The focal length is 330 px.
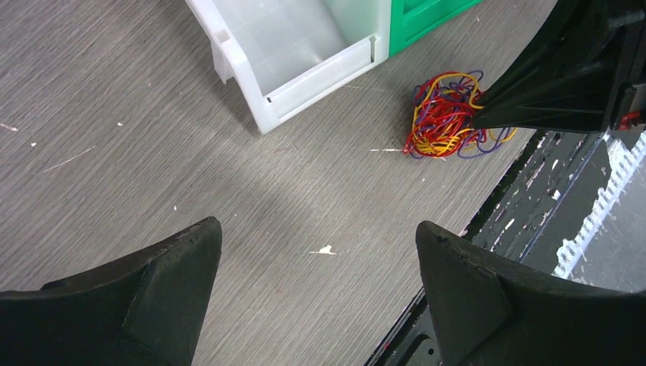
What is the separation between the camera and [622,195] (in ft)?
1.249

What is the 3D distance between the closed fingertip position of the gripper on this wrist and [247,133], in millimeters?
144

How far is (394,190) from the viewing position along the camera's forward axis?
30.4 cm

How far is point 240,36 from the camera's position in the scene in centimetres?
26.1

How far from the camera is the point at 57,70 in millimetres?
229

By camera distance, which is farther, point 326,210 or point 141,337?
point 326,210

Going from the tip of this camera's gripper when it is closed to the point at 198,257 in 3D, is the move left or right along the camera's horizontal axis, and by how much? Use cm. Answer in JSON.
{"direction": "left", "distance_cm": 4.4}

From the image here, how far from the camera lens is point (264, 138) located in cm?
27.1

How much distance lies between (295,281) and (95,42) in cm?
23.8

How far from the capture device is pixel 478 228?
332 mm

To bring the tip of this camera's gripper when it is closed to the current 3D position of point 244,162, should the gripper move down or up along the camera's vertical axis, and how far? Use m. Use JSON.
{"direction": "up", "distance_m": 0.036}

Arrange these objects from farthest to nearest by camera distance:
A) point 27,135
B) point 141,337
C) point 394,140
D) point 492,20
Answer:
1. point 492,20
2. point 394,140
3. point 27,135
4. point 141,337

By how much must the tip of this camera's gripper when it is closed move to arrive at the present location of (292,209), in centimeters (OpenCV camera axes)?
(-2.3, 0.3, 12.9)

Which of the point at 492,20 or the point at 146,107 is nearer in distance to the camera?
the point at 146,107

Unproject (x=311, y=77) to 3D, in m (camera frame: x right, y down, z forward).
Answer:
(-0.008, -0.077, 0.235)

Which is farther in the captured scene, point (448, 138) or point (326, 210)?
point (326, 210)

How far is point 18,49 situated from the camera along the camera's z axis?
22.3 centimetres

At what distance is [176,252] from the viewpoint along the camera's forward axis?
10.3 centimetres

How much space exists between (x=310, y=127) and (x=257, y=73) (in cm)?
6.1

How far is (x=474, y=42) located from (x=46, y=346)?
0.374 metres

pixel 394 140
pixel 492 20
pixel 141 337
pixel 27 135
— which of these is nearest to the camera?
pixel 141 337

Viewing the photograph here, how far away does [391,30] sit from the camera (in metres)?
0.245

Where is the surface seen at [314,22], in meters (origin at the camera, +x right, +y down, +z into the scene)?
(-0.007, -0.137, 0.277)

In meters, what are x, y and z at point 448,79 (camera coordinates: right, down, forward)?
(0.119, -0.100, 0.310)

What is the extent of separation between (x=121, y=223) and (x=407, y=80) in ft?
0.880

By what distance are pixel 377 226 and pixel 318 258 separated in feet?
0.203

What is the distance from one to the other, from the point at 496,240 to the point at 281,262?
0.728 feet
